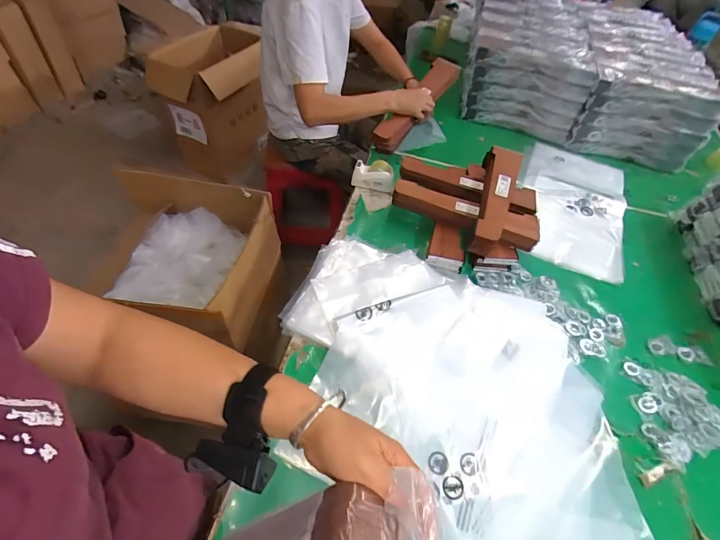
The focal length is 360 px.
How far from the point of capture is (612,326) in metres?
0.81

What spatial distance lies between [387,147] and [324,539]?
101.8cm

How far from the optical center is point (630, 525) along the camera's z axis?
0.58 meters

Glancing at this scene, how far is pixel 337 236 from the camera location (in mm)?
891

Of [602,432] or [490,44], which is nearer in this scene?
[602,432]

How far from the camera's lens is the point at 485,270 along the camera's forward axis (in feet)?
2.85

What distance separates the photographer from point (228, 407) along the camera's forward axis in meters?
0.33

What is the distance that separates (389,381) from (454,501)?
0.689ft

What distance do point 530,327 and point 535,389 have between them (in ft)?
0.44

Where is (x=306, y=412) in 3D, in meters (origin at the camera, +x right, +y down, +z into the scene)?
(-0.047, 0.127, 0.323)

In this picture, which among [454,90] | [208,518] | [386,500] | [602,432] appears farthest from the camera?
[454,90]

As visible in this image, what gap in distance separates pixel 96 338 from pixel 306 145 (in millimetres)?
1046

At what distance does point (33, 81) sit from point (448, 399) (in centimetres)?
231.7

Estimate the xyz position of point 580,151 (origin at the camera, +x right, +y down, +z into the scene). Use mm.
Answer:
(757, -408, 1246)

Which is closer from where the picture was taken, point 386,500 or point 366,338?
point 386,500

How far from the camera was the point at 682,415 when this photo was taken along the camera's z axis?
68.3 cm

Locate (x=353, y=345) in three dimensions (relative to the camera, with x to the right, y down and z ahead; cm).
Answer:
(-1.2, 14.6, 70.5)

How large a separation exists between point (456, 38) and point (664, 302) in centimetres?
154.1

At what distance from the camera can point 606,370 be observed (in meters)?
0.74

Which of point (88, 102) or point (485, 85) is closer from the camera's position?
point (485, 85)

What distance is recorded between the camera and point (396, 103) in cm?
100.7

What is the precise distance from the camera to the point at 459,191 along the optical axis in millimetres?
921

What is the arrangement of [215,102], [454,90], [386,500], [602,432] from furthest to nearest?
[215,102] > [454,90] > [602,432] > [386,500]
